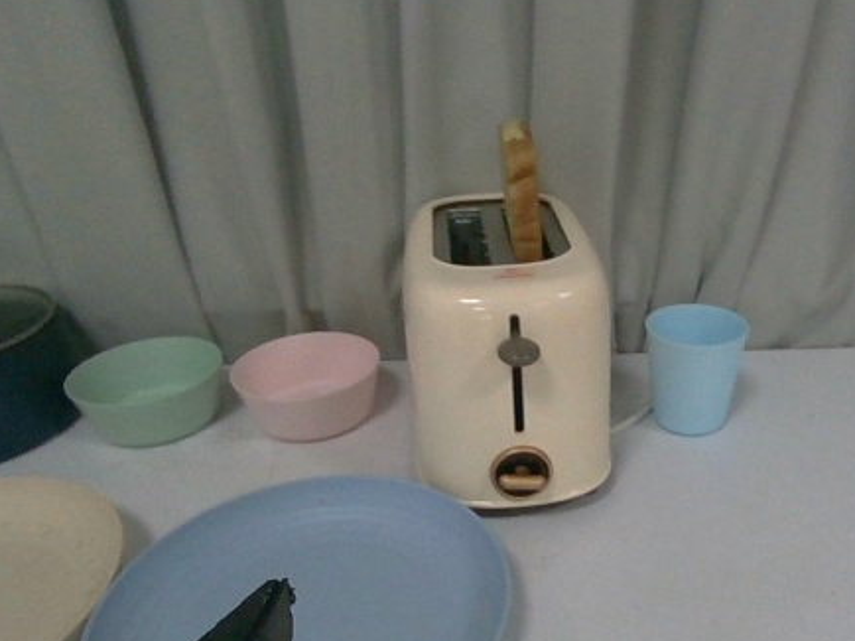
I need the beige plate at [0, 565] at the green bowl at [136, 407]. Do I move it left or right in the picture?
Right
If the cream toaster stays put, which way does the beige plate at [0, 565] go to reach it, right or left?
Right
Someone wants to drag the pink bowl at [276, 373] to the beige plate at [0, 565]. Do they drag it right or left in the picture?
Left
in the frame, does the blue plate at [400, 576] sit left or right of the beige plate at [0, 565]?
Right
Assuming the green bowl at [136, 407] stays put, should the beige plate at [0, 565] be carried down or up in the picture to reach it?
Up
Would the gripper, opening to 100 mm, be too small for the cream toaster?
Yes
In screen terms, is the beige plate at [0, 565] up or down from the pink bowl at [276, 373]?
Down
